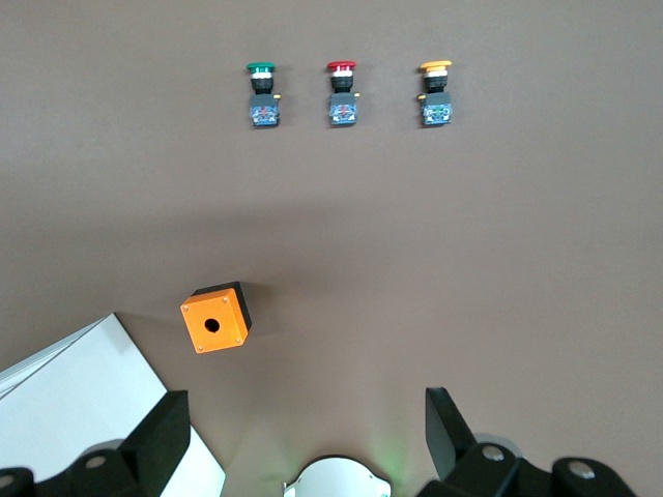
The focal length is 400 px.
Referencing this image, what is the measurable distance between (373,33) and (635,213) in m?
0.447

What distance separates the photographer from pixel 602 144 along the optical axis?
1.786ft

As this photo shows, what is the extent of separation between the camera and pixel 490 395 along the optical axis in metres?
0.655

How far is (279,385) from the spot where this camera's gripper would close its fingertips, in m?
0.528

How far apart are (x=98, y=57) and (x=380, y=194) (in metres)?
0.423

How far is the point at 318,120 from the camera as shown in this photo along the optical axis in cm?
54.7

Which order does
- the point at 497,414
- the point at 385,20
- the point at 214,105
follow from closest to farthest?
the point at 385,20, the point at 214,105, the point at 497,414

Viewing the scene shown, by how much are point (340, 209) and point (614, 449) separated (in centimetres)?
62.4

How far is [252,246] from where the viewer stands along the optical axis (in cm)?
59.7

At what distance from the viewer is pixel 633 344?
2.046 feet

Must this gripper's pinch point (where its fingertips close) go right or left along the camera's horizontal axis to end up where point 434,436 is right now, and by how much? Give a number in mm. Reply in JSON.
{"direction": "right", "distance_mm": 46}

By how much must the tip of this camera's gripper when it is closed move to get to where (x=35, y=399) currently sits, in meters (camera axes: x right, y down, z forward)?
(-0.320, 0.106, 0.277)

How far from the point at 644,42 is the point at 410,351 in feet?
1.718

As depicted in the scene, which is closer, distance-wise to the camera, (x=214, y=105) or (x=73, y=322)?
(x=214, y=105)

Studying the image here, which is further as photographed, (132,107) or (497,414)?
(497,414)

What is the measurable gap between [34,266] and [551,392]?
84.6 cm

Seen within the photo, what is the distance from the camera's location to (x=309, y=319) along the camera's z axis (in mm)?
626

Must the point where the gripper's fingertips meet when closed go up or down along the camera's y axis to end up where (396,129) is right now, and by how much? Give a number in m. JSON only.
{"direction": "up", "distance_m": 0.224}

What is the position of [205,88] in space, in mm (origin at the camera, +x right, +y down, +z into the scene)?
(-174, -219, 539)

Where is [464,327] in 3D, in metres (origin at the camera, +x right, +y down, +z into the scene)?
(0.203, 0.121, 0.623)

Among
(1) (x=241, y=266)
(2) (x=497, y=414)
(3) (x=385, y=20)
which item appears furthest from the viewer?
(2) (x=497, y=414)

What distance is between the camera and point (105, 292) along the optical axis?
0.622 meters

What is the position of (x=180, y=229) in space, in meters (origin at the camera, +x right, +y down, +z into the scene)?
(-0.227, -0.031, 0.592)

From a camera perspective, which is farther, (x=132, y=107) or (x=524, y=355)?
(x=524, y=355)

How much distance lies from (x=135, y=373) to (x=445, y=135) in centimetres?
57.6

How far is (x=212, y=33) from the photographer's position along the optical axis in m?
0.521

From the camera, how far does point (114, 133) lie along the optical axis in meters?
0.557
